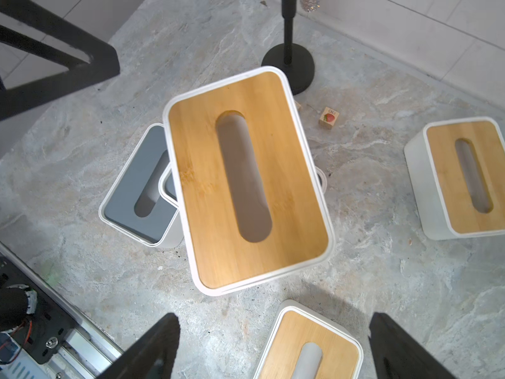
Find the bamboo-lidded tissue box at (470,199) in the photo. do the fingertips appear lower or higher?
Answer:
lower
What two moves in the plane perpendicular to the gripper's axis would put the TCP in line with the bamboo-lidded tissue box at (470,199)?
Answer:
12.0 inches to the right; 2.3 inches down
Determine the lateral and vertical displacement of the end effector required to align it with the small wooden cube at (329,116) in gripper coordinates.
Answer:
4.2 inches to the right; 1.6 inches up
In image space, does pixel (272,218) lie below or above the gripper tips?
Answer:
above
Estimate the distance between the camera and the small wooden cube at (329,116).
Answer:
16.8 inches
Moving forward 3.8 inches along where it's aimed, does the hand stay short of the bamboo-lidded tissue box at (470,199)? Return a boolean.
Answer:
true
